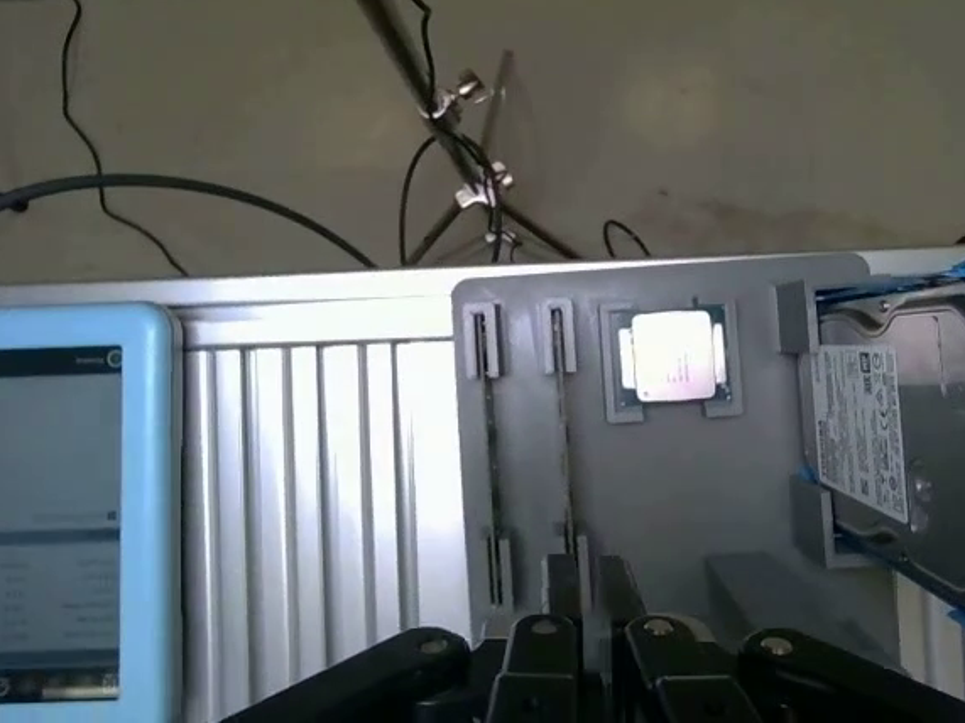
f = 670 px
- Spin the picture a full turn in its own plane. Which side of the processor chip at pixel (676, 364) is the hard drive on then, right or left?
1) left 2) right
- 2
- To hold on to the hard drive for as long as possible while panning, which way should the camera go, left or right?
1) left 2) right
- 2
